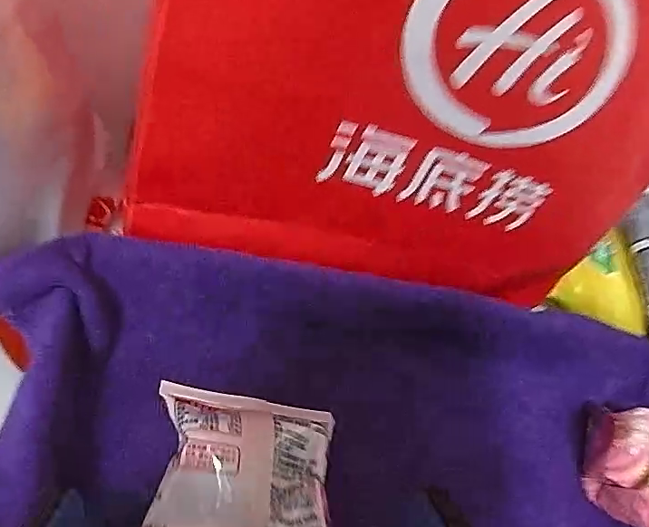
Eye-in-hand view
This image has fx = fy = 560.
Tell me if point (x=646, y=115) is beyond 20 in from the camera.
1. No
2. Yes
1.

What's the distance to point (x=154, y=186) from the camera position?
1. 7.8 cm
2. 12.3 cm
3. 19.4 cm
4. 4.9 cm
3.

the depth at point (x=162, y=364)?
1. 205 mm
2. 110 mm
1.

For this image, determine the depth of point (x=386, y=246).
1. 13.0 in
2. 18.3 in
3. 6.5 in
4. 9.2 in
4.

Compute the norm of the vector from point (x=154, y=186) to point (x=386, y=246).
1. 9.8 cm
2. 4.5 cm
1.

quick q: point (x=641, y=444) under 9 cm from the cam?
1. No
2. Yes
1.

